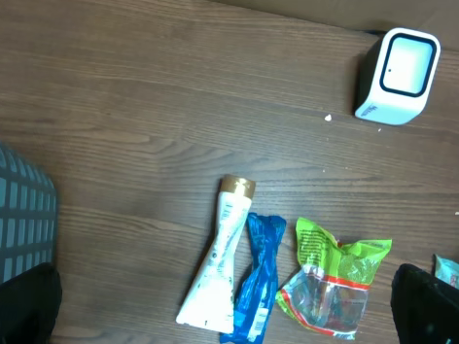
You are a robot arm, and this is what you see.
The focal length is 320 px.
1. To aim at the small packet located at [322, 296], where should the TCP go, across and up or down?
Options: left by 13.5cm, down by 26.5cm | right by 13.5cm, up by 26.5cm | right by 13.5cm, down by 26.5cm | left by 13.5cm, up by 26.5cm
right by 13.5cm, down by 26.5cm
2. How far must the end effector move forward until its tips are level with the small packet located at [322, 296]?
Options: 4.9cm | 10.6cm | 2.2cm | 23.2cm
23.2cm
